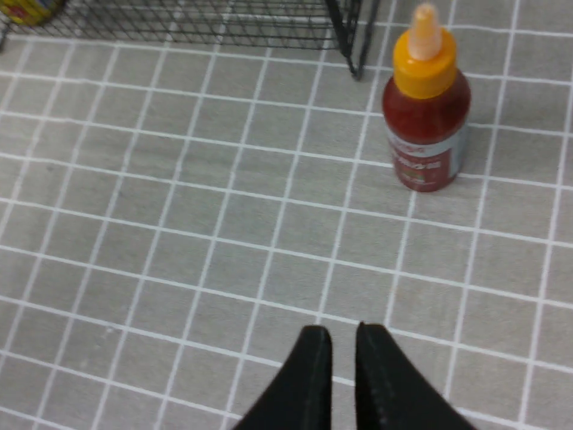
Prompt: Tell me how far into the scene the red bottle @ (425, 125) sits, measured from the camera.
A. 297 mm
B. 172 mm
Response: A

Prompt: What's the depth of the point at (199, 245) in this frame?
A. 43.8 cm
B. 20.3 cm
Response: A

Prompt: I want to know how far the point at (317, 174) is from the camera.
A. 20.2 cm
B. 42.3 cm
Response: B

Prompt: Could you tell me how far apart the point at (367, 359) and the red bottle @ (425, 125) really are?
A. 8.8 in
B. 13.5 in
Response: A

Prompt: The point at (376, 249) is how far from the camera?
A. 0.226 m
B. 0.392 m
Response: B

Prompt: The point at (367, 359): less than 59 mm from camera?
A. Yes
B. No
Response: B

